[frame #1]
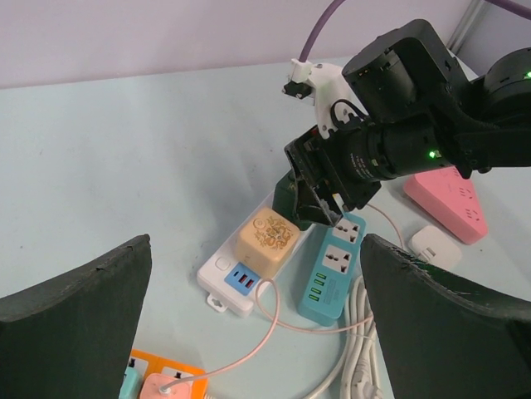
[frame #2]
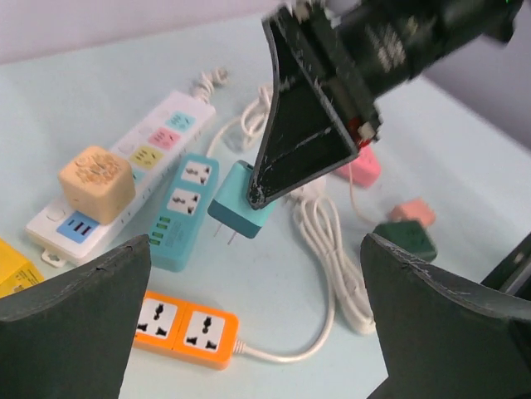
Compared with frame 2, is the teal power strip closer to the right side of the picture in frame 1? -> yes
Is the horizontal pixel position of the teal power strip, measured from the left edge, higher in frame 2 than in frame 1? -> no
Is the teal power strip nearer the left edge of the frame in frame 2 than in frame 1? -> yes
